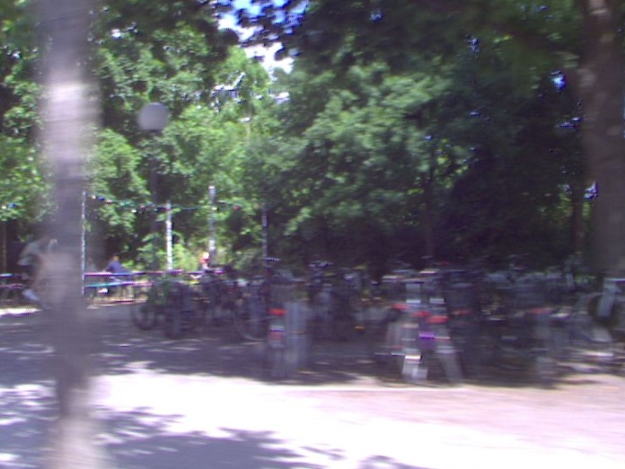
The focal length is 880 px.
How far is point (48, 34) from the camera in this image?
10.5 feet

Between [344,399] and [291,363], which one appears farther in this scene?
[291,363]

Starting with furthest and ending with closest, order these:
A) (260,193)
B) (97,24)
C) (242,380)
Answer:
(260,193)
(242,380)
(97,24)

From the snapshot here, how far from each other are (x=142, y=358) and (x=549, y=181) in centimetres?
1544

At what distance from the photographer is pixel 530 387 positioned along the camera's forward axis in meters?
8.90

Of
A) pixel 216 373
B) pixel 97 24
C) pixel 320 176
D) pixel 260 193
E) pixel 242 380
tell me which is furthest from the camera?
pixel 260 193

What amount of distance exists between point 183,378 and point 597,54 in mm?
6789

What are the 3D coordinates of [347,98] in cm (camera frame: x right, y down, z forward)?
(91, -360, 2459)

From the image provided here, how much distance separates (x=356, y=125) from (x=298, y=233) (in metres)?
6.37

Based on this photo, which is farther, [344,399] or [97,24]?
[344,399]

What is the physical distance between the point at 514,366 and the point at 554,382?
1429 millimetres

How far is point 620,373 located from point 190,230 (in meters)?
22.1

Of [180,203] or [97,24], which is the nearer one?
[97,24]

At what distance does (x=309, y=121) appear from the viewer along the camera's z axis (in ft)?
83.2

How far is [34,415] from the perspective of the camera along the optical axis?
738 cm

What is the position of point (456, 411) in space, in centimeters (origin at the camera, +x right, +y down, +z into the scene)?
(125, 149, 783)

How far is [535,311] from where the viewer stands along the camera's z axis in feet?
28.1

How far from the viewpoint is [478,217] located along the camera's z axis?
29.9 m

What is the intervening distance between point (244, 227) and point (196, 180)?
91.5 inches

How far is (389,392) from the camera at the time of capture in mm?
8546

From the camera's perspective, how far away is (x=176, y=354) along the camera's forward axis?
38.8 feet

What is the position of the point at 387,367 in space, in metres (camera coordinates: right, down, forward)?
(0.86, 1.50, 10.38)

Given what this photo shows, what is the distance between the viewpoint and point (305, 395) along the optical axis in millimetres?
8470
